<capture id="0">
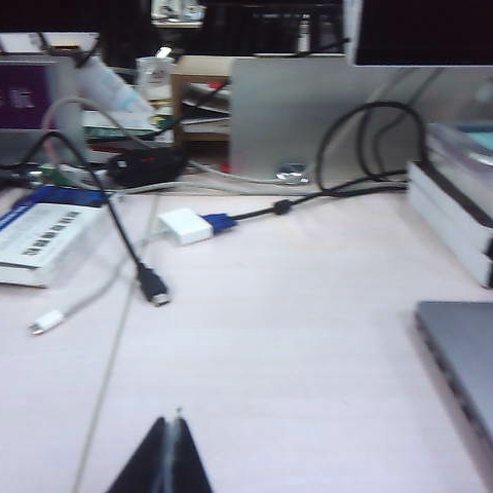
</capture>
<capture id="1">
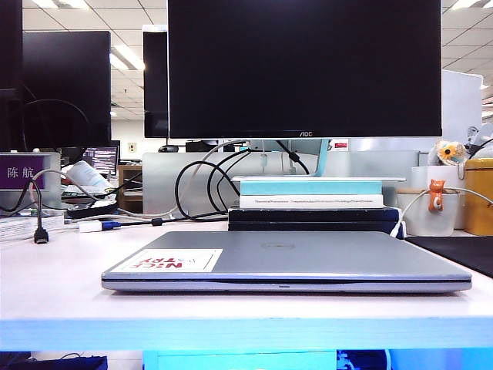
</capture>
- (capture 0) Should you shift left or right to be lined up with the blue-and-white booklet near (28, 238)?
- Left.
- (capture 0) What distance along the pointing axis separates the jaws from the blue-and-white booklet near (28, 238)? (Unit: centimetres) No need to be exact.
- 34 centimetres.
